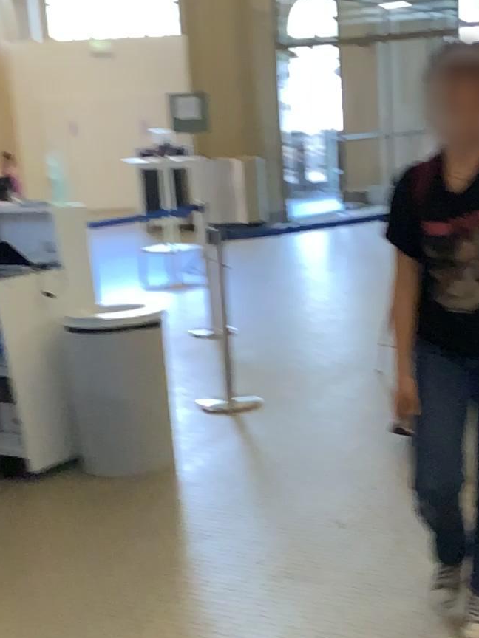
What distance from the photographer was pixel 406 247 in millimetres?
3260

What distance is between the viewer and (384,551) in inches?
161

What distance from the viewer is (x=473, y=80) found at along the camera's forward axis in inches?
121

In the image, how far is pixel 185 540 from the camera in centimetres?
433

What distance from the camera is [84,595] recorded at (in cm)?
387

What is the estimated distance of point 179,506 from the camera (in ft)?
15.4

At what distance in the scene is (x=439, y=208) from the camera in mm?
3185

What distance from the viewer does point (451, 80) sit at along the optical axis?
122 inches

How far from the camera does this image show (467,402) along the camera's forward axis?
3307 millimetres
